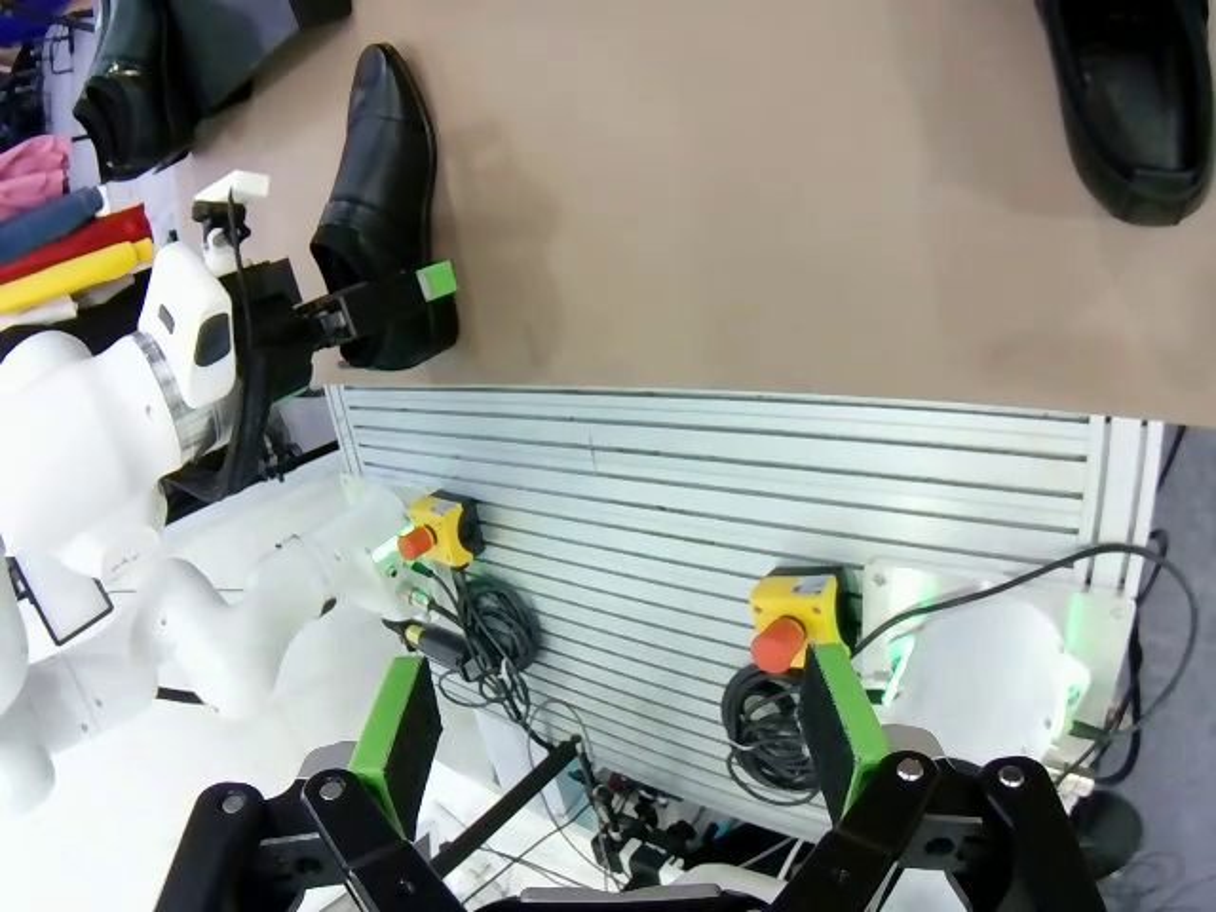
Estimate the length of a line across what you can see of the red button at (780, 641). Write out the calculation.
Real span ≈ 5.0 cm
Edges: (760, 669), (795, 621)
Apparent span = √((795 - 760)² + (669 - 621)²) = 59 px
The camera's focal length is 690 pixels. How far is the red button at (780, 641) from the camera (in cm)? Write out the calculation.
Depth = focal length · real span / apparent span = 690 · 5.0 / 59 = 58.5 cm
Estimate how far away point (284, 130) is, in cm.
61.6
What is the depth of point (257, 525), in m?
1.128
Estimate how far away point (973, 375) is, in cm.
34.2
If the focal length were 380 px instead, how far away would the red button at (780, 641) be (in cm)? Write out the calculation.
Depth = focal length · real span / apparent span = 380 · 5.0 / 59 = 32.2 cm
